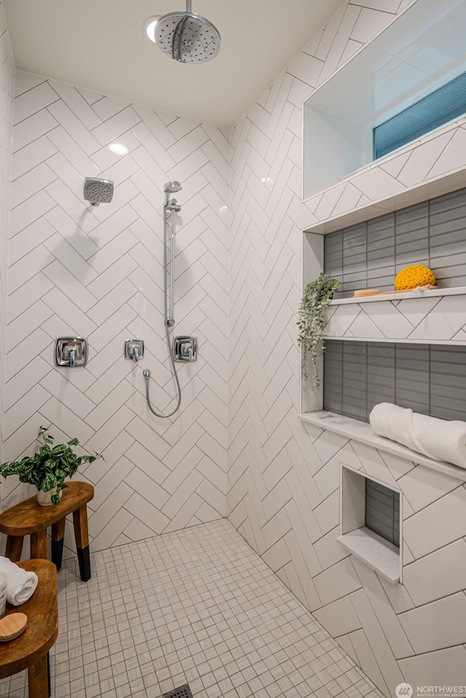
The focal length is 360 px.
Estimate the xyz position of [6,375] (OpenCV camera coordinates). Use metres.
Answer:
(-1.22, 0.14, 1.95)

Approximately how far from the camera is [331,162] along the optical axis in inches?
69.8

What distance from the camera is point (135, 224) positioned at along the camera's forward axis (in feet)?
7.41

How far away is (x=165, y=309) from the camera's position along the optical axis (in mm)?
2329

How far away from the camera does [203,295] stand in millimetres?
2480

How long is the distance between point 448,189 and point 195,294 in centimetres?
159

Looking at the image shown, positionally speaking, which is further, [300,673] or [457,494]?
[300,673]

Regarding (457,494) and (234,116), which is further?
(234,116)

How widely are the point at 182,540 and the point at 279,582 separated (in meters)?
0.68

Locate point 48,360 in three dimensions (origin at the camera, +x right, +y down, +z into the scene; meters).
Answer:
(-1.04, 0.07, 2.05)

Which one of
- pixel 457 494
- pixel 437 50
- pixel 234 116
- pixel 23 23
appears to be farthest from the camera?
pixel 234 116

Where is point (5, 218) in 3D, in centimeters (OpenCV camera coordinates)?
(-116, -67, 184)

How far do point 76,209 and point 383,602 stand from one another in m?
2.40

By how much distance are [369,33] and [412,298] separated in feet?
3.57

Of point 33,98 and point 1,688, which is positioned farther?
point 33,98

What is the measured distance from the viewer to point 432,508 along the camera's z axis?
1129 millimetres

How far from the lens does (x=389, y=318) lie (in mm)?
1296

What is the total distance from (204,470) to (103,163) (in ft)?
6.81

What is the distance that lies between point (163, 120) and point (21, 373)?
180 cm

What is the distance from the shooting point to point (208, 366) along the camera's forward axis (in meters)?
2.51

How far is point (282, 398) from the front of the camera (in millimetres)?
1947

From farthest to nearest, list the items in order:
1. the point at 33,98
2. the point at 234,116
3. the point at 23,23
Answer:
the point at 234,116 > the point at 33,98 > the point at 23,23

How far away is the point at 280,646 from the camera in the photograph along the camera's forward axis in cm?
153
